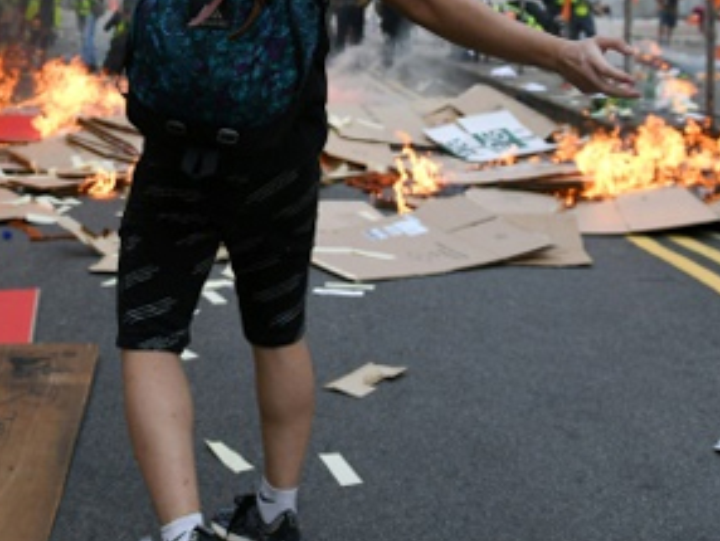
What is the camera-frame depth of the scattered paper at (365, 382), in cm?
435.2
